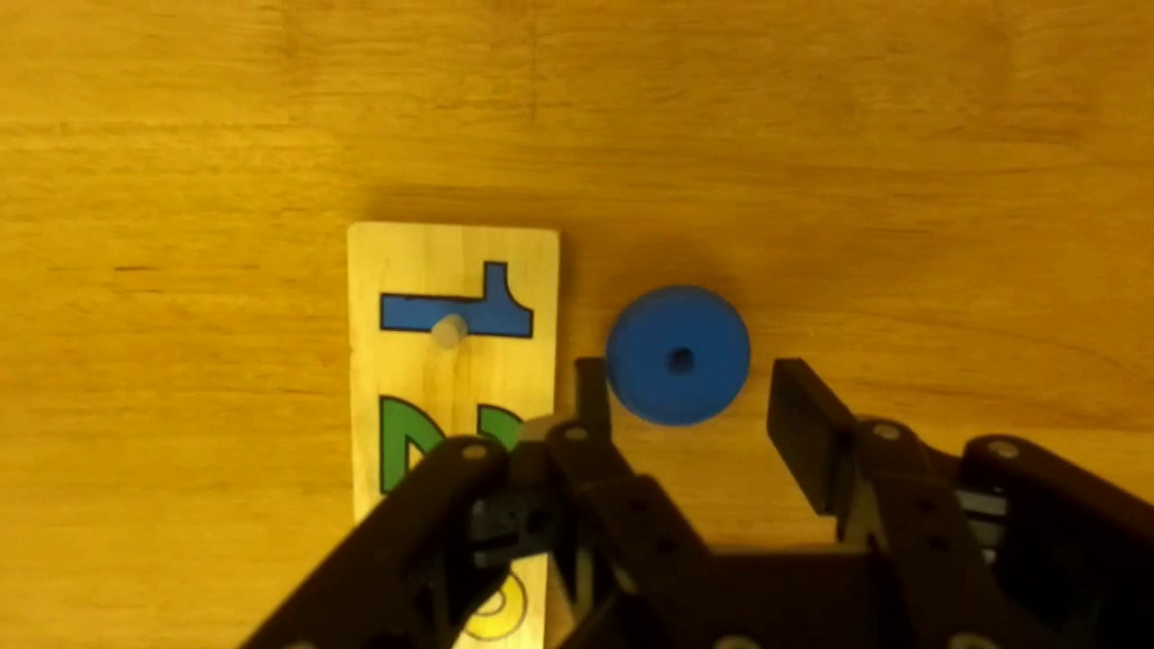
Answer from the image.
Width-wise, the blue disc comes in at 4 centimeters.
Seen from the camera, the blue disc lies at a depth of 17 centimeters.
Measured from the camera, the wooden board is 18 centimeters away.
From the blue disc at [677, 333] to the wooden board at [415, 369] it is 7 centimeters.
